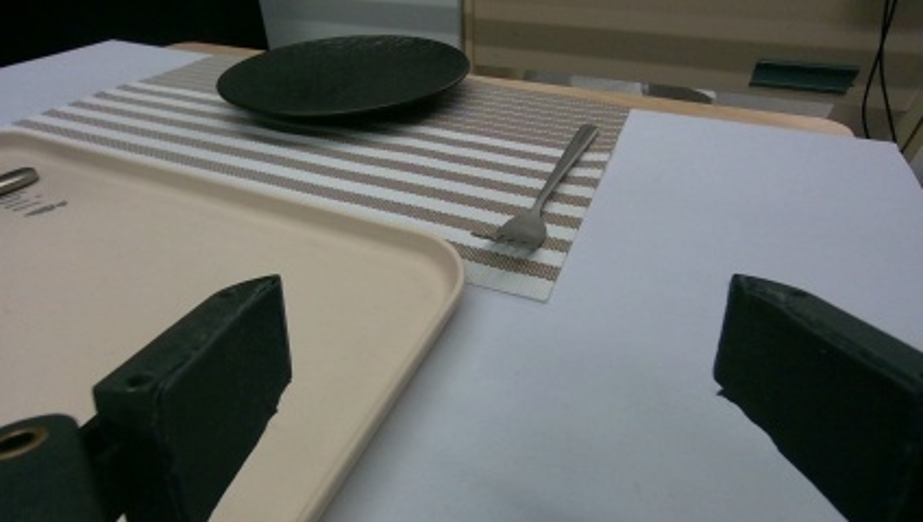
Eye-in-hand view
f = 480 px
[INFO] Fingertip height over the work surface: 0.070 metres.
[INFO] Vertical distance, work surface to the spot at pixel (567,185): 0.000 metres.
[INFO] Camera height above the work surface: 0.145 metres.
